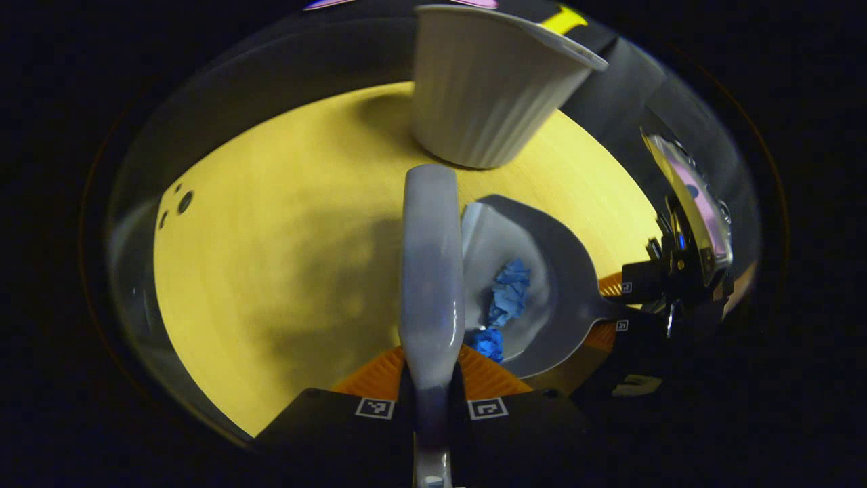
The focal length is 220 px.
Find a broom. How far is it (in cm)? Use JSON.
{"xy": [431, 271], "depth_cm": 11.3}
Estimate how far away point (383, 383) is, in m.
0.090
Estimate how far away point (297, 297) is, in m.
0.187
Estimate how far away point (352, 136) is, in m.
0.248
